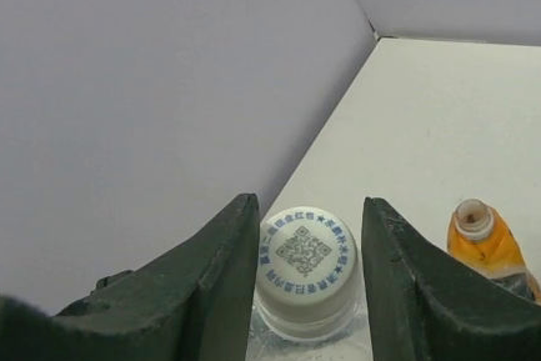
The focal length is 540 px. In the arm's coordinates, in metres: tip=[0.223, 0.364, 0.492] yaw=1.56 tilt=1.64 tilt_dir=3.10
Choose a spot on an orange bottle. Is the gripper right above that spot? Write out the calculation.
Orange bottle: pixel (484, 246)
Where the gripper would land: (315, 210)
Error right in the image ≈ 0.004 m
Error up in the image ≈ 0.154 m (as if seen from straight overhead; perspective puts the point's pixel below the landing spot)
Image right, in the arm's axes = (cos(yaw), sin(yaw)) = (cos(1.56), sin(1.56)) = (0.011, 1.000)
Image up, in the arm's axes = (-sin(yaw), cos(yaw)) = (-1.000, 0.011)
Move = error right · image right + error up · image up = 0.004 · (0.011, 1.000) + 0.154 · (-1.000, 0.011) = (-0.154, 0.006) m
Goal = tip + move = (0.223, 0.364) + (-0.154, 0.006) = (0.069, 0.370) m
Length of the move = √((-0.154)² + 0.006²) = 0.154 m
Lined up (within 0.02 m)? 0.154 ≥ 0.02, so no
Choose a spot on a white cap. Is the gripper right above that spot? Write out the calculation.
White cap: pixel (310, 284)
Where the gripper would land: (315, 210)
Error right in the image ≈ -0.003 m
Error up in the image ≈ -0.020 m
Image right, in the arm's axes = (cos(yaw), sin(yaw)) = (cos(1.56), sin(1.56)) = (0.011, 1.000)
Image up, in the arm's axes = (-sin(yaw), cos(yaw)) = (-1.000, 0.011)
Move = error right · image right + error up · image up = -0.003 · (0.011, 1.000) + (-0.020) · (-1.000, 0.011) = (0.020, -0.003) m
Goal = tip + move = (0.223, 0.364) + (0.020, -0.003) = (0.243, 0.361) m
Length of the move = √(0.020² + (-0.003)²) = 0.02022 m
Lined up (within 0.02 m)? 0.02022 ≥ 0.02, so no
